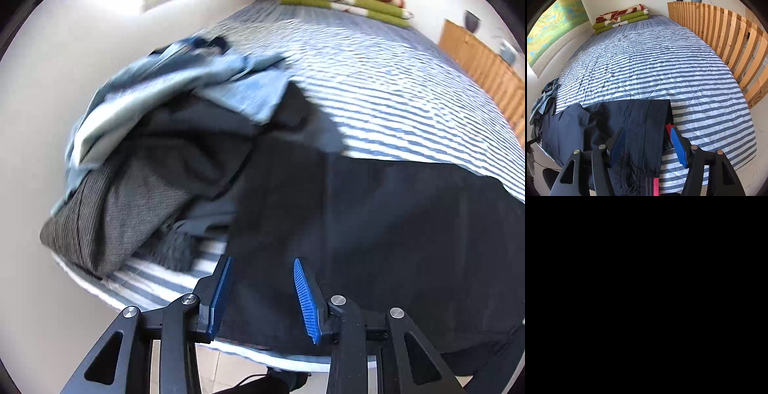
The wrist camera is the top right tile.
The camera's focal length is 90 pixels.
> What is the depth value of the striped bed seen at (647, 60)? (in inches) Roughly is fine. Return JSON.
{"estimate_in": 14}
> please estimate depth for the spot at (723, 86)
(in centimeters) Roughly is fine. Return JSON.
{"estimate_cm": 24}
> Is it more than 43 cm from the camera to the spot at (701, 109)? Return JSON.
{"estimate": false}
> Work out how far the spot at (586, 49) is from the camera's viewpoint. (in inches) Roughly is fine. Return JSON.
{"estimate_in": 26}
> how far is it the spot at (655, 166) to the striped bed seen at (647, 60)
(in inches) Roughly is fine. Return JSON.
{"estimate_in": 14}
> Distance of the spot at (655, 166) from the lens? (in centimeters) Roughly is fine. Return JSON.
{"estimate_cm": 16}
